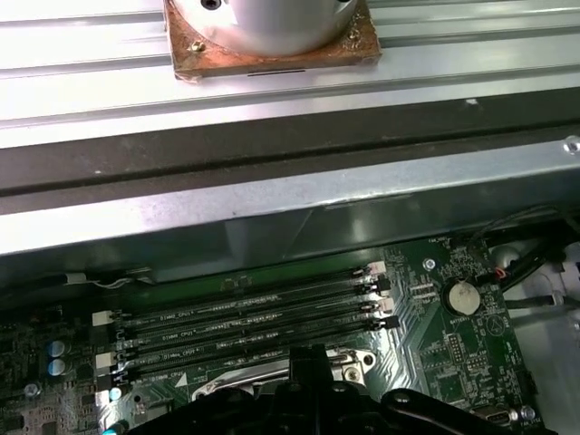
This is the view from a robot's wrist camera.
Prompt: Need to know the nearer one: point (439, 229) or point (62, 225).
Response: point (62, 225)

Prompt: Depth of point (185, 34) from the viewer (millimeters)? Roughly is fine. Just the number.
Response: 260

Prompt: Find the distance between point (275, 126) and the camera. Give it in millimeters. Roughly is fine. Just the number.
Response: 68

Prompt: Tell me how far into the scene point (48, 127) sits, measured from the camera. Give it in millimeters. Roughly is fine. Just the number.
Response: 239

Prompt: From the camera's point of view, is point (539, 332) or point (481, 60) farther away?
Response: point (481, 60)

Prompt: Q: distance between point (481, 60) and point (539, 332) (millimeters)? Roughly is fine. Just the number.
Response: 217

